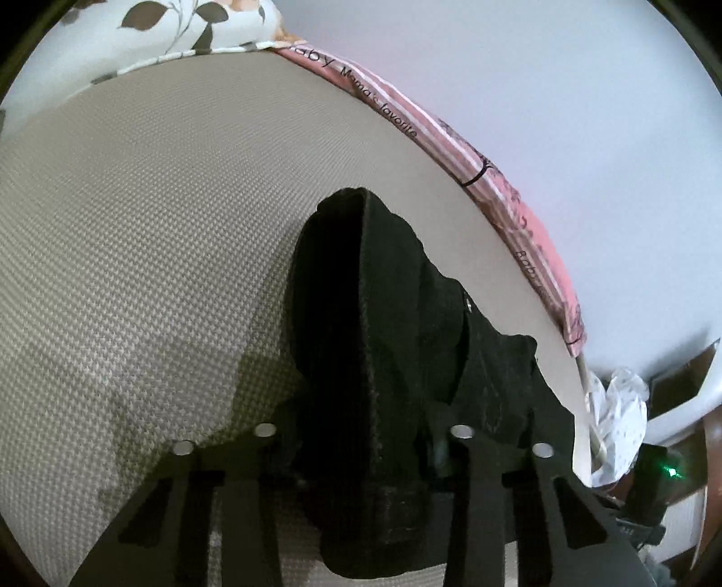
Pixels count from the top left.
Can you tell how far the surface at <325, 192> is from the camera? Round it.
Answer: Estimated at 0.20 metres.
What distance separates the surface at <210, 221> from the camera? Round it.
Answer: The surface at <210, 221> sits about 0.13 metres away.
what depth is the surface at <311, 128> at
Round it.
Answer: Maybe 0.23 metres.
